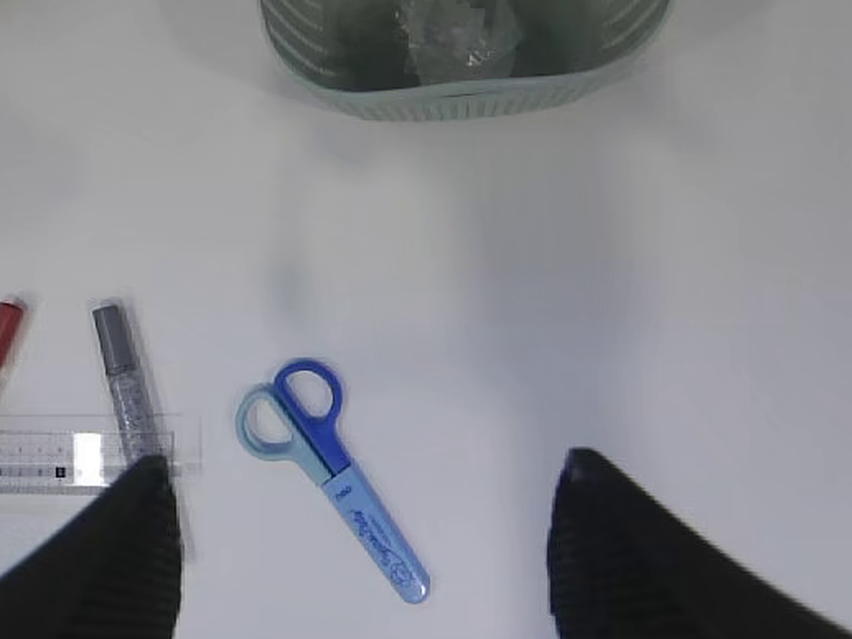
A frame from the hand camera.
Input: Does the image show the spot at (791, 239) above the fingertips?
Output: yes
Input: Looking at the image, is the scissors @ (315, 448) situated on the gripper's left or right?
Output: left
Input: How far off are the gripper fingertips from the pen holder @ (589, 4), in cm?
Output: about 30.9 cm
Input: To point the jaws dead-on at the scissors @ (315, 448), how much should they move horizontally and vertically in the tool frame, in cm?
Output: left 1.7 cm, then down 14.4 cm
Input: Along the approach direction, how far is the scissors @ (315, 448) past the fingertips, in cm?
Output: about 21.7 cm
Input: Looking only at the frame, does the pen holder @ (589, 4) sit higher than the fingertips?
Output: yes
